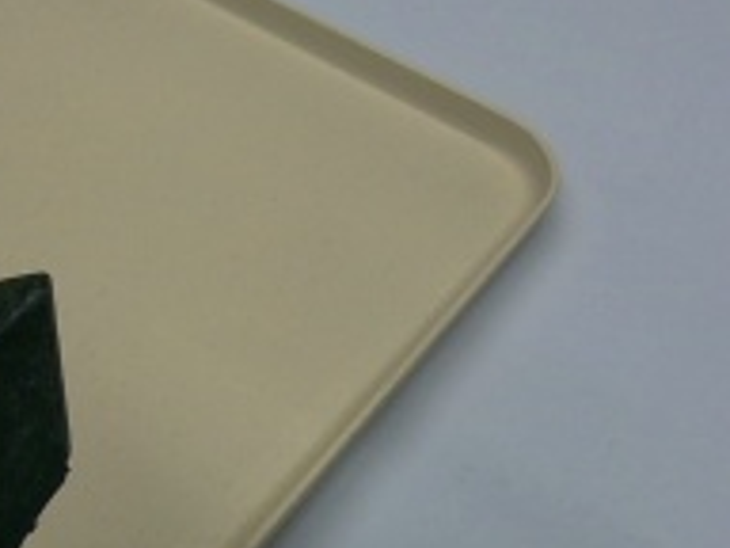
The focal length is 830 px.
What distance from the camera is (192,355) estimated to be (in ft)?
0.740

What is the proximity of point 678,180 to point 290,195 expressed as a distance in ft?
0.488

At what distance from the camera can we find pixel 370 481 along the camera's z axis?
20.9 cm

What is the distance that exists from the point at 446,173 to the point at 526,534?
0.133 metres

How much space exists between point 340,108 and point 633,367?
0.142m

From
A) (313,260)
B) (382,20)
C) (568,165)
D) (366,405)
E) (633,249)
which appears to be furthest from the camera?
(382,20)

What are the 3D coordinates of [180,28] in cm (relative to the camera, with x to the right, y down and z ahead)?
(-7.4, -9.9, 33.1)

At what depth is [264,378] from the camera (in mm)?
223

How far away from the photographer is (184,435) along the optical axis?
20.9cm

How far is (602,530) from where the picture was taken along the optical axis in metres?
0.208

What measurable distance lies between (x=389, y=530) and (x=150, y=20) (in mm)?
230

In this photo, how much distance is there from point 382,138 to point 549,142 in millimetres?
67

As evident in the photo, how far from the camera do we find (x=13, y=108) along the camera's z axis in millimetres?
286

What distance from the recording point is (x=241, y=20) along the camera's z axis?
1.117 feet

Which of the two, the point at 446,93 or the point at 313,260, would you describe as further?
the point at 446,93

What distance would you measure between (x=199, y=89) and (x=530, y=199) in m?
0.128

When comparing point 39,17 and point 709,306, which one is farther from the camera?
point 39,17

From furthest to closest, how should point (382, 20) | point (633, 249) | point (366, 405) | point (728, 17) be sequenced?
point (728, 17) > point (382, 20) > point (633, 249) > point (366, 405)

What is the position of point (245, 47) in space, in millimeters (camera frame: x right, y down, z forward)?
(-47, -90, 329)

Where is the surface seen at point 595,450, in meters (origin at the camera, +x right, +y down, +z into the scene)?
(0.062, 0.048, 0.223)

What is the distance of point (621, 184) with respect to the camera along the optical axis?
304mm

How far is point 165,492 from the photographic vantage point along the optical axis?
0.650 feet

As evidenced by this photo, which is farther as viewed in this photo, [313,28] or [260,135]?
[313,28]
